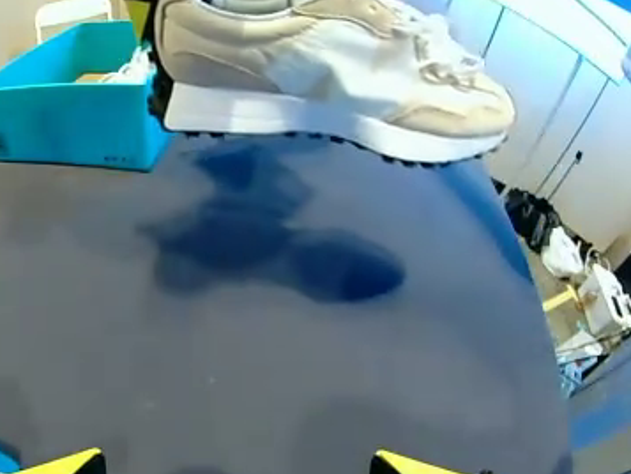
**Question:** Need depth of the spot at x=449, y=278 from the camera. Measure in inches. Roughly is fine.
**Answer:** Around 20 inches

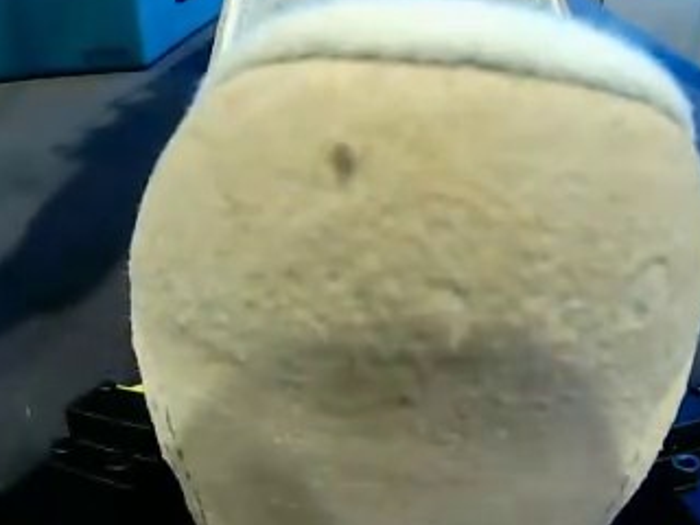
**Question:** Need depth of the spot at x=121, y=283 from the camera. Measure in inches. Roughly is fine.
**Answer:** Around 7 inches

